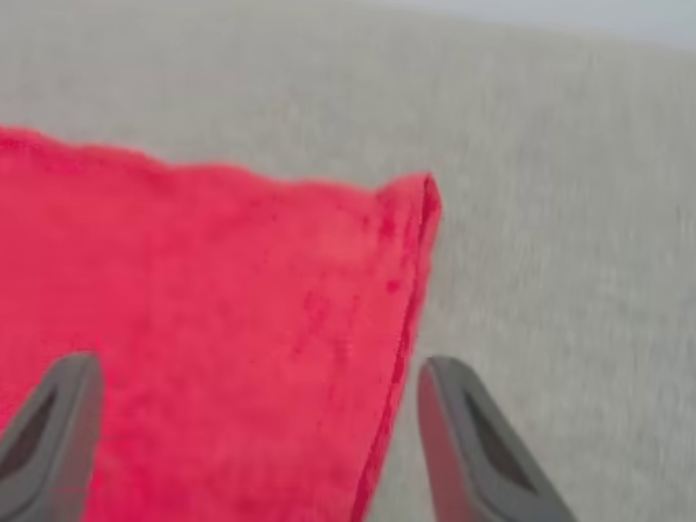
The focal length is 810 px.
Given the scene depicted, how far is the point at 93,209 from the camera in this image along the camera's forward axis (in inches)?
11.52

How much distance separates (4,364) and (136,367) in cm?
4.4

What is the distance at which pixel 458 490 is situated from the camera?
0.090 meters

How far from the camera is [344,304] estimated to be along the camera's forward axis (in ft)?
0.889

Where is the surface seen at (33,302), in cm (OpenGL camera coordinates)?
(-10.8, -1.4, -26.8)

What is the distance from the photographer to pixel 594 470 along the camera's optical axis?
0.248m

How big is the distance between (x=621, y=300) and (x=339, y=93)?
141 millimetres

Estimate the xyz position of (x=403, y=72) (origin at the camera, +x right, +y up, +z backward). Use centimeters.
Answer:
(2.4, 8.3, -36.0)

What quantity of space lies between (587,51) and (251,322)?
0.710 feet

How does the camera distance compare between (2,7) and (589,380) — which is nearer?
(589,380)

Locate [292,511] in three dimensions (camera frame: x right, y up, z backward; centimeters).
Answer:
(-1.6, -7.0, -22.9)

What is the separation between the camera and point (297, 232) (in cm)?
28.8

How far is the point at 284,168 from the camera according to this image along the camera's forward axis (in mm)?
313

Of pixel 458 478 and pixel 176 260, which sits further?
pixel 176 260

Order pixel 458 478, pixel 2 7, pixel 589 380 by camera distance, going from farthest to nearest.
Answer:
pixel 2 7 → pixel 589 380 → pixel 458 478

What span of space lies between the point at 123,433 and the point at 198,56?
0.620ft

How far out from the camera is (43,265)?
277 mm

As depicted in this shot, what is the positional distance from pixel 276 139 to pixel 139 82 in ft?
0.237

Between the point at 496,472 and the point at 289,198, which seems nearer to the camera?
the point at 496,472

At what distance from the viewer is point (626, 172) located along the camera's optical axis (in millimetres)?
327

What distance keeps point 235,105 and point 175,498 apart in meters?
0.171

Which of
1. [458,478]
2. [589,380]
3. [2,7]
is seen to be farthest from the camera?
[2,7]

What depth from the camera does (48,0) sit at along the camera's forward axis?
38.9cm
